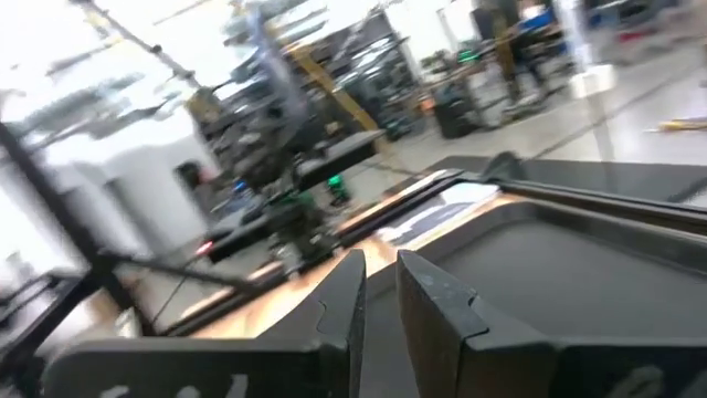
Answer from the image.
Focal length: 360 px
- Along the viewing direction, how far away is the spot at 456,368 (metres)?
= 0.059
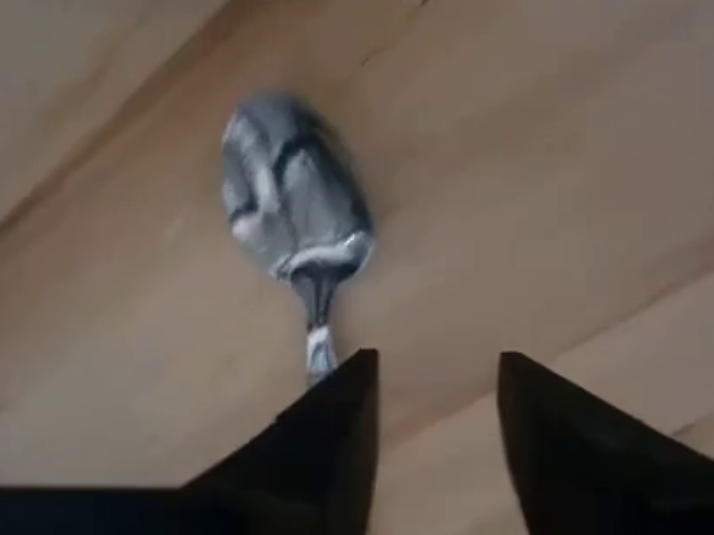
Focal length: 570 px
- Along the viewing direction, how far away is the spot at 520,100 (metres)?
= 0.149
